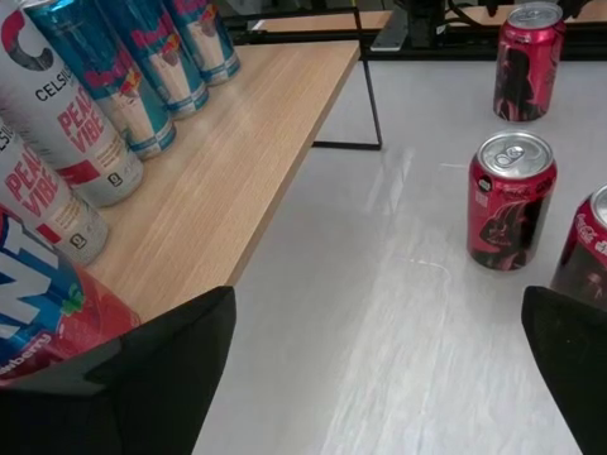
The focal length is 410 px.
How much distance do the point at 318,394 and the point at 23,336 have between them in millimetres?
240

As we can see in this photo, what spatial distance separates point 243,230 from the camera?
289 mm

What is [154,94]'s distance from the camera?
364 mm

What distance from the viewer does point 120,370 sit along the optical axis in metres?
0.064

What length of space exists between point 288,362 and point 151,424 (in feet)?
1.051

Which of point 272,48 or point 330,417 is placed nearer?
point 330,417

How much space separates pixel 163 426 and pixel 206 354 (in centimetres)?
1.8

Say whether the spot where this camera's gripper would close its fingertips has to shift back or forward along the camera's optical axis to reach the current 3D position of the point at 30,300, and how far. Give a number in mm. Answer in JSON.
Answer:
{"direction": "forward", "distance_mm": 63}

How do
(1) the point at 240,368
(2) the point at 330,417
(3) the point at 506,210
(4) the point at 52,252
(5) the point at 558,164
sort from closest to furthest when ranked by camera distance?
1. (4) the point at 52,252
2. (3) the point at 506,210
3. (2) the point at 330,417
4. (1) the point at 240,368
5. (5) the point at 558,164

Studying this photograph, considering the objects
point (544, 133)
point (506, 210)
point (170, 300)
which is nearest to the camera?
point (170, 300)

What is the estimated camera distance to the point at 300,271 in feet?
1.444

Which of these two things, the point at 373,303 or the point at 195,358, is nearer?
the point at 195,358

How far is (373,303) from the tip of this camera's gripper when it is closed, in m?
0.291

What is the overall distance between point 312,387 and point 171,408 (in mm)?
300

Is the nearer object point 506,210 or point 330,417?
point 506,210

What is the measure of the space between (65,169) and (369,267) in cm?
27.6

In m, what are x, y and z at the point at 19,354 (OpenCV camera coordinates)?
(-0.116, 0.052, 0.176)

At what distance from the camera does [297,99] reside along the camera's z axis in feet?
1.237

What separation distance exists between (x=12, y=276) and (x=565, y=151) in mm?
503

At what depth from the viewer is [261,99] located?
39.3cm

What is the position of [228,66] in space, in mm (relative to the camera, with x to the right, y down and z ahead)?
(-75, -164, 423)

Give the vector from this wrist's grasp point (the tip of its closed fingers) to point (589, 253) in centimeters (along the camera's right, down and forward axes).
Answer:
(17.2, -0.3, 14.9)

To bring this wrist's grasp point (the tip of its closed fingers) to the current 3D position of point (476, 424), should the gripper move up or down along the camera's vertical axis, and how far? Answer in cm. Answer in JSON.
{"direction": "down", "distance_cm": 13.1}

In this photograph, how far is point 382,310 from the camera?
383 millimetres

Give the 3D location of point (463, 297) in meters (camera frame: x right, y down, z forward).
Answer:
(0.148, 0.065, 0.366)

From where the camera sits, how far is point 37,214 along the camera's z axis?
0.269 m

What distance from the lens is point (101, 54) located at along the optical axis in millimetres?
311
